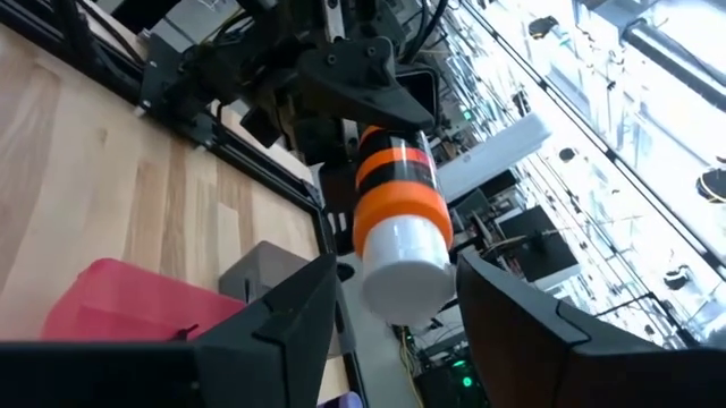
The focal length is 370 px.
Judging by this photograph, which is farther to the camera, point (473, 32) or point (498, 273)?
point (473, 32)

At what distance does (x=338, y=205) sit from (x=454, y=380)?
300.5 cm

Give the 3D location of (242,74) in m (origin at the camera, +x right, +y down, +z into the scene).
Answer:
(-0.112, -0.122, 0.341)

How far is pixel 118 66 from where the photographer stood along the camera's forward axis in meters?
0.528

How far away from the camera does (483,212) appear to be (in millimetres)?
3844

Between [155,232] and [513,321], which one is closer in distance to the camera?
[513,321]

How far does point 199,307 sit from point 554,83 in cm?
526.1

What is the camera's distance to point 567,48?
4.185 metres

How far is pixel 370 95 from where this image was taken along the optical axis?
0.598 feet

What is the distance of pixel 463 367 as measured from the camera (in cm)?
283.5

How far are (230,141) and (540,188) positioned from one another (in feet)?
16.011

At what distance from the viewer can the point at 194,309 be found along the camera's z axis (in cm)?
40.1

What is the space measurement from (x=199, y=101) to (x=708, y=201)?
4501 millimetres

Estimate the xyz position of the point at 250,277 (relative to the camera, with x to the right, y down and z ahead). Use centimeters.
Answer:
(-14.6, 9.2, 47.7)

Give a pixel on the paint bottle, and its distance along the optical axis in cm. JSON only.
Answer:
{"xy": [399, 227], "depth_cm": 11.7}

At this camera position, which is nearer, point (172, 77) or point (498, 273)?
point (498, 273)

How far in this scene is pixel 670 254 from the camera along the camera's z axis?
12.844 ft

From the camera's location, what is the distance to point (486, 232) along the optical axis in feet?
11.347
